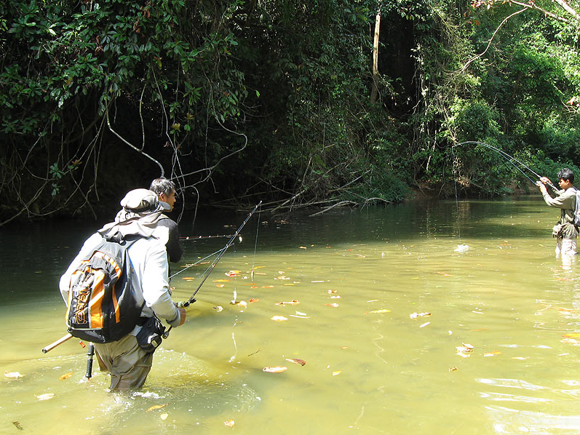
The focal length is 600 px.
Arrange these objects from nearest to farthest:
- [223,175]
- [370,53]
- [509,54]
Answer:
1. [223,175]
2. [370,53]
3. [509,54]

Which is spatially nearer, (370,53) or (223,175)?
(223,175)

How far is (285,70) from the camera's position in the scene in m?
14.3

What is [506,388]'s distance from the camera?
4140 mm

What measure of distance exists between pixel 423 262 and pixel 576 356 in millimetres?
4671

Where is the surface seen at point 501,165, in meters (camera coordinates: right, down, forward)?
(9.12, -2.24, 25.56)

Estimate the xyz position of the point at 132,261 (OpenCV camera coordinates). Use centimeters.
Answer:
(-96, 27, 367)

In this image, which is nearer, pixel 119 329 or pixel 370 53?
pixel 119 329

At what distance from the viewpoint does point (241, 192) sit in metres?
19.3

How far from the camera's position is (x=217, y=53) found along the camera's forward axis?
36.3ft

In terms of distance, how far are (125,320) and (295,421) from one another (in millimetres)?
1225

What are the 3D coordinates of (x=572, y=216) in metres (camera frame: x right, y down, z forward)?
(4.39, -0.02, 9.19)

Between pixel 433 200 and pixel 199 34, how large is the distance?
15.7 m

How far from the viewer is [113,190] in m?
16.7

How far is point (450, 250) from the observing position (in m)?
10.6

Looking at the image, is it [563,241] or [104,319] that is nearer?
[104,319]

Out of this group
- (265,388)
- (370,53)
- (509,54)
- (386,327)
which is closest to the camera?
(265,388)

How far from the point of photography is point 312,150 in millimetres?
16269

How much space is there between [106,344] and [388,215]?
48.5ft

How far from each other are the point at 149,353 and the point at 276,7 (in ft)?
36.8

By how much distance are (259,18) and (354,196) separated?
8014 mm

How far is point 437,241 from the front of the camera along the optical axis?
11851mm

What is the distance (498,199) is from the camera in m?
25.5
